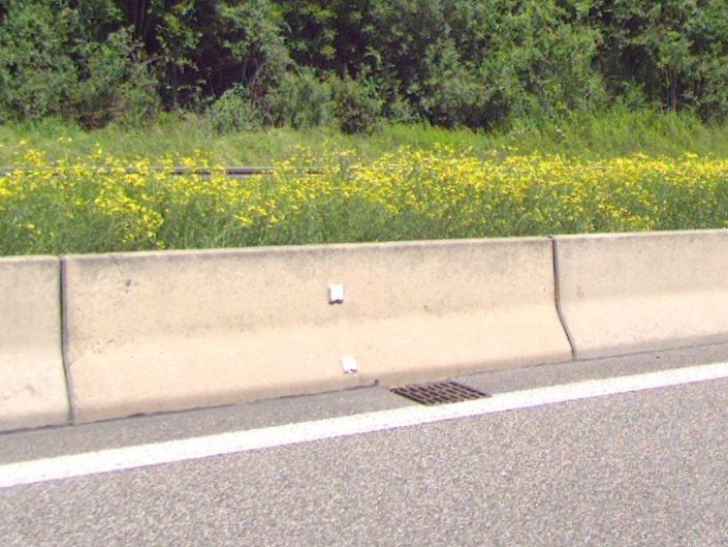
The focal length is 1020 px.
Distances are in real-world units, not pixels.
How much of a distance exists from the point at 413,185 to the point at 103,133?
74.7 feet

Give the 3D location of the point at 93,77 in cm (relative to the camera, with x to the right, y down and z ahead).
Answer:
(-850, -590, 3129)

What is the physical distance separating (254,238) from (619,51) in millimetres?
45190

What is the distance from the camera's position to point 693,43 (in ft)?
140

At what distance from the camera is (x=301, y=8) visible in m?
41.8

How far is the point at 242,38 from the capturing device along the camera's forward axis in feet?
118

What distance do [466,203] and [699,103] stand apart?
149 ft

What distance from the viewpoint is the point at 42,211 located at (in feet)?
19.5

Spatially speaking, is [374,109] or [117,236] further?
[374,109]

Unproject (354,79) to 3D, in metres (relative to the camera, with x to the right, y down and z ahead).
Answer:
(-0.34, -6.73, 36.16)

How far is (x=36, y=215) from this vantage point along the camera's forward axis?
5986mm

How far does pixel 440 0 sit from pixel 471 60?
2.92 meters

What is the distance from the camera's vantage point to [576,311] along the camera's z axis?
7.40 m

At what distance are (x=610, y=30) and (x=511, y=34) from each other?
20.6 ft

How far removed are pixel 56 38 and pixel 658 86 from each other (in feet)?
102

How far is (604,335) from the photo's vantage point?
7461 mm

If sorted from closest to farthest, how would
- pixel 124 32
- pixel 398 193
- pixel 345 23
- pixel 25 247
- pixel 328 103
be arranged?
pixel 25 247, pixel 398 193, pixel 124 32, pixel 328 103, pixel 345 23

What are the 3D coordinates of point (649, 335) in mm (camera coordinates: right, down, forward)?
(2106, 431, 7682)

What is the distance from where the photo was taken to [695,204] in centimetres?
897

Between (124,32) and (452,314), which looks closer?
(452,314)

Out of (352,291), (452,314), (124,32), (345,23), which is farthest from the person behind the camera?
(345,23)

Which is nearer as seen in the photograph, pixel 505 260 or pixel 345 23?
pixel 505 260

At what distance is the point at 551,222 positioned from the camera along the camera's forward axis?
7.59 m
